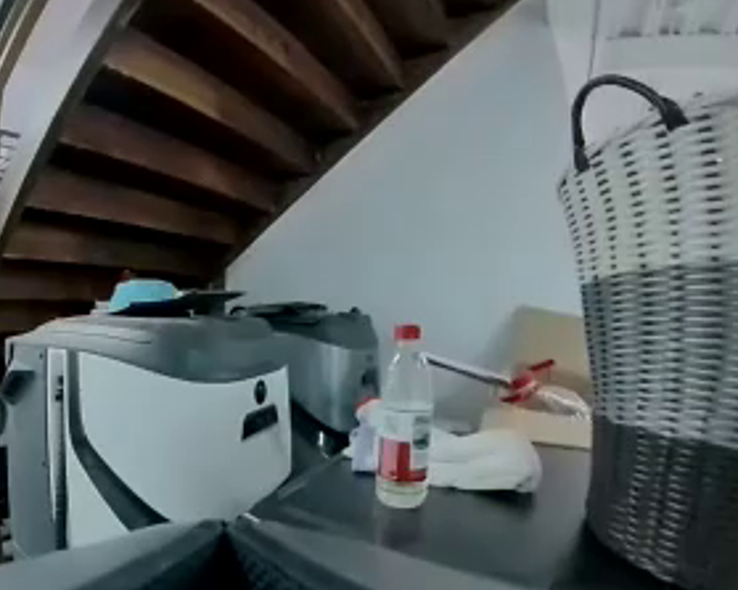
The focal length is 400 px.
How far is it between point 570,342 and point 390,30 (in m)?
1.402

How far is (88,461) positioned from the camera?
58.0 cm

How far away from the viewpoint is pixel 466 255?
175.5 cm

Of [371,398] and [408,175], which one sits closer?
[371,398]

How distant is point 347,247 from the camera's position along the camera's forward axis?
1.886 metres

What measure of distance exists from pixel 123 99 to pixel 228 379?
1013mm

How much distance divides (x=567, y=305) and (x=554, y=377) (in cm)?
32.2

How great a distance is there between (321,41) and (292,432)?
1414mm

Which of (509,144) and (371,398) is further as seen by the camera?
(509,144)

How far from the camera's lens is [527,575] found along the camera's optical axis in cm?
34.3

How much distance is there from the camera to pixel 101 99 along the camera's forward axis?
101.3cm

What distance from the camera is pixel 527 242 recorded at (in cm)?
169.8

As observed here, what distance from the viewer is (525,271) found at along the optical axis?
170.1 cm

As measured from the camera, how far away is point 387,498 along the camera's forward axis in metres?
0.480

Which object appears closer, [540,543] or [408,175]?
[540,543]

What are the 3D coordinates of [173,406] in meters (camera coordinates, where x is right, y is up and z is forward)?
(-0.333, -0.197, 0.618)

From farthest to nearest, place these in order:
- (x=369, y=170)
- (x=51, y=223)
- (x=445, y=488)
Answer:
(x=369, y=170) → (x=51, y=223) → (x=445, y=488)

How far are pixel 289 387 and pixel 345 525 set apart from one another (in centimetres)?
93.5

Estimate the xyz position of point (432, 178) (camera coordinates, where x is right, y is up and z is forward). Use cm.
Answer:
(28.7, 50.1, 178.7)

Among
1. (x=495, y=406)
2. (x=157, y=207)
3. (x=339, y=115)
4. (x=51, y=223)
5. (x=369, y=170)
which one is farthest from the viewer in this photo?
(x=369, y=170)

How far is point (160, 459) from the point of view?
0.596 meters

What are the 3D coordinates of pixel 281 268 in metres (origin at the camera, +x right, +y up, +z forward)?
(-0.426, 0.137, 1.967)

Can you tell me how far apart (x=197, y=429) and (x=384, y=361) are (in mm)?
1251
